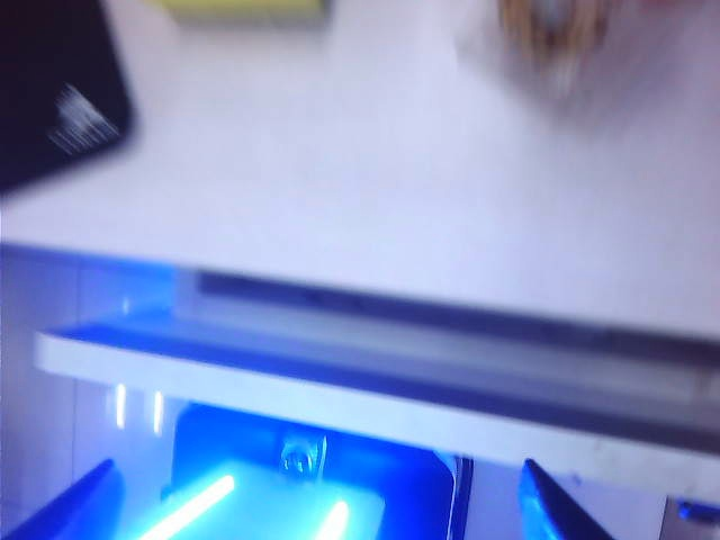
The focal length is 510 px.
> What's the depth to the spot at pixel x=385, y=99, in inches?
about 7.8in
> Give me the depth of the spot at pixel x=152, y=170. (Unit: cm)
about 22.5cm
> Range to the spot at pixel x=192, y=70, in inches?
about 8.6in
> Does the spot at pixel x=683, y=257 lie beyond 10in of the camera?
no
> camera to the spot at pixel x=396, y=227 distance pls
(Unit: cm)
about 20.2cm
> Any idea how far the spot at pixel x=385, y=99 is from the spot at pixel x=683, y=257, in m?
about 0.122m
